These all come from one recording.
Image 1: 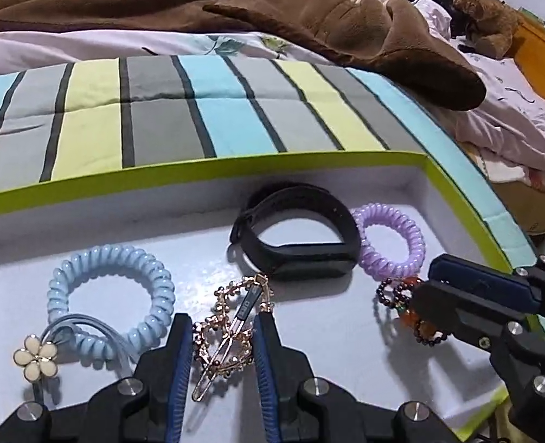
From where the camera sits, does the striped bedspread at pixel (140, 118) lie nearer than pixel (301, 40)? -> Yes.
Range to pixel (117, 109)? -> About 21.4 centimetres.
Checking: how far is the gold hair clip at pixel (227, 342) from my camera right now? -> About 12.6 centimetres.
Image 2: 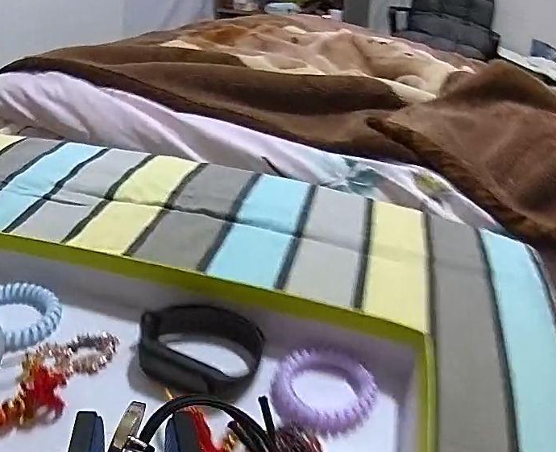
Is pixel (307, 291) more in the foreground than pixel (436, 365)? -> No.
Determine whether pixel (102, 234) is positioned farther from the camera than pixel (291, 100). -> No.
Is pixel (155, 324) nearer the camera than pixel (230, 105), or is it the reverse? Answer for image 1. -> Pixel (155, 324).
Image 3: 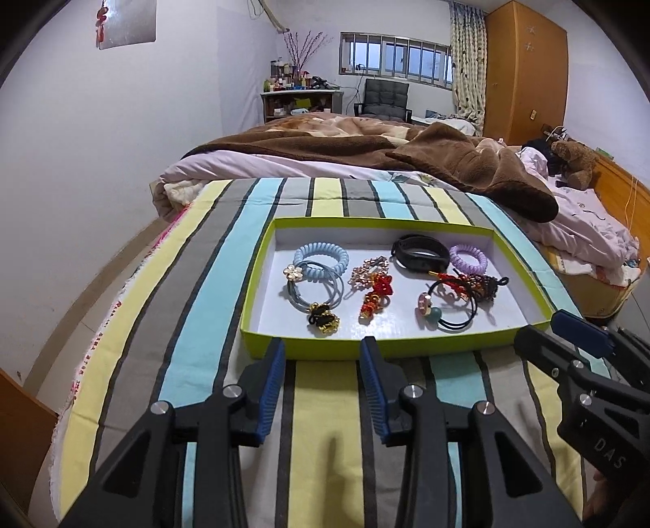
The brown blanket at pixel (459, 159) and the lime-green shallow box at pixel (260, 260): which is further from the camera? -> The brown blanket.
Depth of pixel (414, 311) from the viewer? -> About 21.0 centimetres.
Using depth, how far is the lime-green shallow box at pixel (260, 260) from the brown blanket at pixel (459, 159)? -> About 68.5 centimetres.
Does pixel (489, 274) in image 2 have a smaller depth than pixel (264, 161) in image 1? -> No.
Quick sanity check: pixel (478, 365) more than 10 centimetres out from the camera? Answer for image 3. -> Yes.
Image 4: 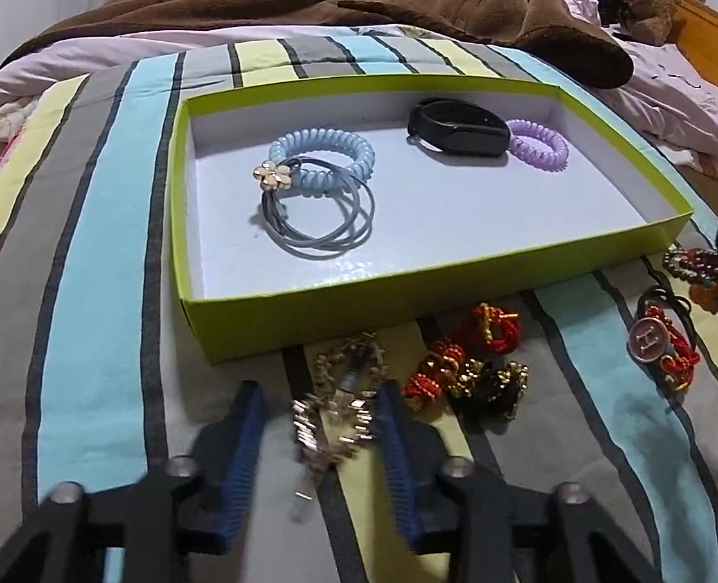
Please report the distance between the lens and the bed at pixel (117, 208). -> About 17.4 centimetres.
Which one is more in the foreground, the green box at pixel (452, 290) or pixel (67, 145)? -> The green box at pixel (452, 290).
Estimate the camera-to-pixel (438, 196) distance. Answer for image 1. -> About 21.0 centimetres.
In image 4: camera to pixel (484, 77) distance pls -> About 24.1 centimetres.
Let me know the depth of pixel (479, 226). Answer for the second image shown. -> About 53.1 centimetres.
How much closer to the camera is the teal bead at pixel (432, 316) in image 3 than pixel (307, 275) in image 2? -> 13.6 centimetres.
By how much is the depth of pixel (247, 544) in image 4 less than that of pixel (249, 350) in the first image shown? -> 3.1 centimetres.
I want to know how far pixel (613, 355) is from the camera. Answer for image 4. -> About 14.7 centimetres.
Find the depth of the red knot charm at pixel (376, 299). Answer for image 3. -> About 20.3 centimetres.
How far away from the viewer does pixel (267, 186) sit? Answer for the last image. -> About 16.3 centimetres.
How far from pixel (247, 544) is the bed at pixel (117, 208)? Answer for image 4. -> About 16.9 centimetres.
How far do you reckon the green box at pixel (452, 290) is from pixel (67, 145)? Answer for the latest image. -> About 27.2 centimetres.
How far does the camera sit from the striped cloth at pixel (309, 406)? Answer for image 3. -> About 15.2 centimetres.
